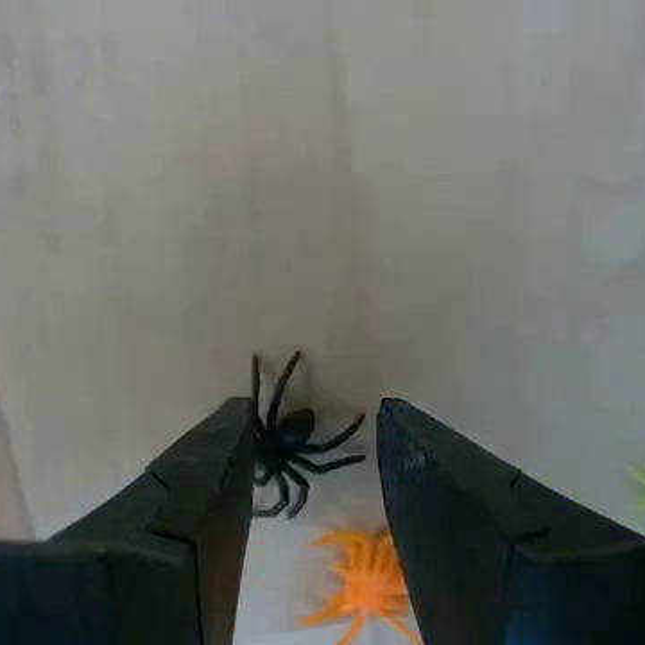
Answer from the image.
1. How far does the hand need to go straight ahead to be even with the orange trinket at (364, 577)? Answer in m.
About 0.006 m.
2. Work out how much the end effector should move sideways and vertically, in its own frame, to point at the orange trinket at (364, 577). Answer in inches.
It's 0.4 in right and 1.6 in down in the gripper's frame.
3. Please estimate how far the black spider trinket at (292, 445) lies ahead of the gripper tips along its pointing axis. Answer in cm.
1.1 cm along the approach axis.
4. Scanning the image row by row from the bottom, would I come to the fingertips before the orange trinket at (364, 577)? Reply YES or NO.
NO.
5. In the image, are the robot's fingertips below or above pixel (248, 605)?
In the image, the robot's fingertips are above pixel (248, 605).
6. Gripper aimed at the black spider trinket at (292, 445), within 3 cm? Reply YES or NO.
YES.
